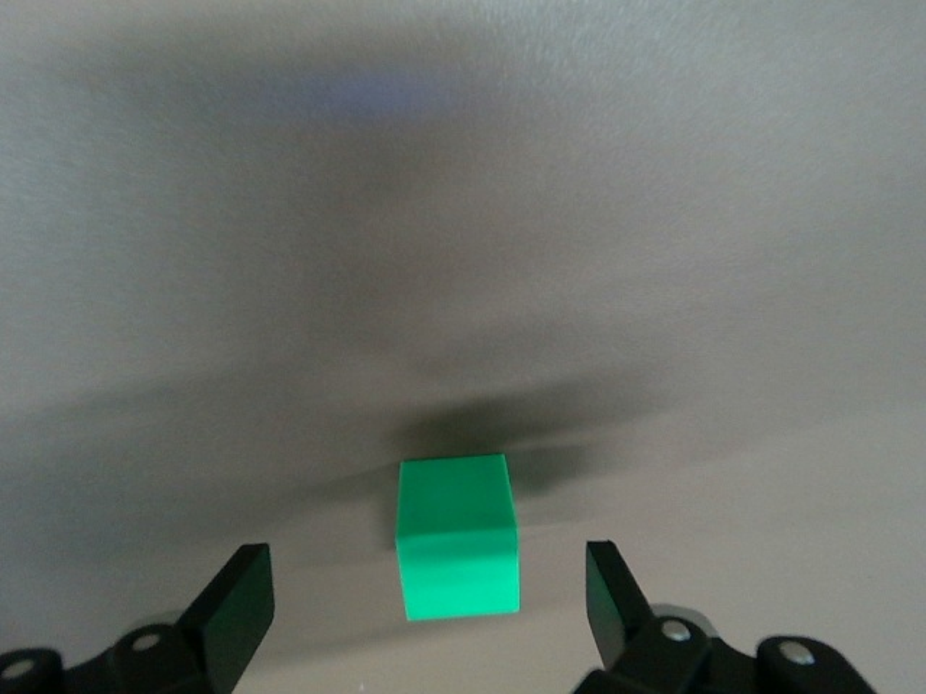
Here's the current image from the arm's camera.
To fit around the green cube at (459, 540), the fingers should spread 3.5 cm.
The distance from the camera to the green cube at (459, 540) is 15.8 cm.
